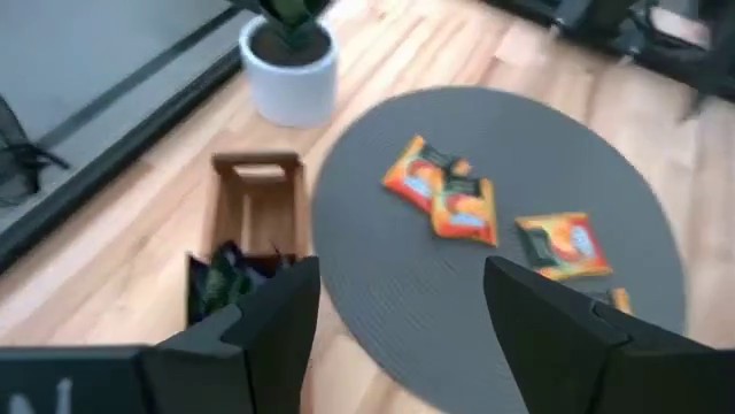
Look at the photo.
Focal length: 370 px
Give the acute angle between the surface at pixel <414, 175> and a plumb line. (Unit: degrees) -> 87 deg
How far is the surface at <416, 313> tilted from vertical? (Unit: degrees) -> 90 deg
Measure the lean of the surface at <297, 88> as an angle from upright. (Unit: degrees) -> 0 deg
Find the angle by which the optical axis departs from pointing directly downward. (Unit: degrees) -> 31 deg
